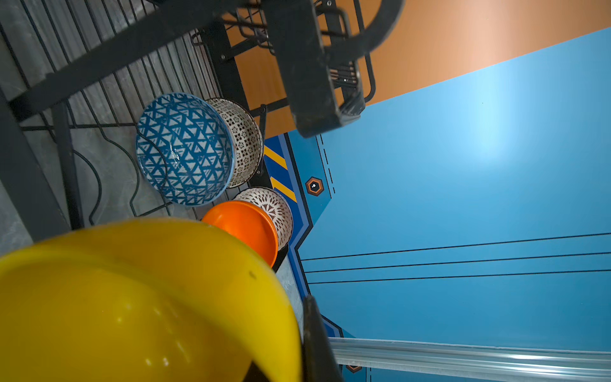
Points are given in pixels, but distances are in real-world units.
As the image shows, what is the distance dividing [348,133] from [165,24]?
16.53 inches

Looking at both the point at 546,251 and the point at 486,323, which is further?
the point at 486,323

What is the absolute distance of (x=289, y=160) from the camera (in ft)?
1.740

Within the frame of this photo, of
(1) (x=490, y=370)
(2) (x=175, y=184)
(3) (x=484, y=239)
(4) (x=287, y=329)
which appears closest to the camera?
(4) (x=287, y=329)

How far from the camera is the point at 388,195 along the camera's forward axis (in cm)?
48.4

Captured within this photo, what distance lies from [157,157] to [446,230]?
0.552 meters

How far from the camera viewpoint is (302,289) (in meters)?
0.632

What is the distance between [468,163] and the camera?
0.420 meters

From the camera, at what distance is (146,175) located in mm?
251

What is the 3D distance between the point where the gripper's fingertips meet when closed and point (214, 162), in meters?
0.232

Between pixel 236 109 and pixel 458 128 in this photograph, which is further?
pixel 458 128

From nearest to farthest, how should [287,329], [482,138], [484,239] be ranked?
[287,329] < [482,138] < [484,239]

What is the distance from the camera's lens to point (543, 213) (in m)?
0.407

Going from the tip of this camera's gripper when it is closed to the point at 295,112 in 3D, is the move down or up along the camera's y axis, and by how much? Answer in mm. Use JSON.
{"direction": "up", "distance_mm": 78}

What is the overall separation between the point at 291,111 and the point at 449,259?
55.5 cm

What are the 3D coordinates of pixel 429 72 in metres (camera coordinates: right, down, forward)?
(0.243, -0.197, 0.396)

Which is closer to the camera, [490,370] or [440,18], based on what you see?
[440,18]

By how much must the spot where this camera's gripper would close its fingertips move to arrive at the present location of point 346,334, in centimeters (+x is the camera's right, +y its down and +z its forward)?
(14.0, 35.7, 53.7)

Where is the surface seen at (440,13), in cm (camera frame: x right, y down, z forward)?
(24.4, -27.8, 36.7)

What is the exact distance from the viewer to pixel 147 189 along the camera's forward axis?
25.6 centimetres

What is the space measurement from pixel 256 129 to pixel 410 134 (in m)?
0.322

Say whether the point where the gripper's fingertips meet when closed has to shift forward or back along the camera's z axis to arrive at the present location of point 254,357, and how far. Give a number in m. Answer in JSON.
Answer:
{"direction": "back", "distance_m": 0.043}

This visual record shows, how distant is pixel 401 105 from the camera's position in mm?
426

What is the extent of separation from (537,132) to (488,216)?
16.2 centimetres

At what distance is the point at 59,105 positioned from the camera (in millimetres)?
122

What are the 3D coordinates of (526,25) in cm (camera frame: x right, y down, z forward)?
(36.2, -23.9, 34.0)

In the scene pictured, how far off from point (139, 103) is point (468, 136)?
1.781 feet
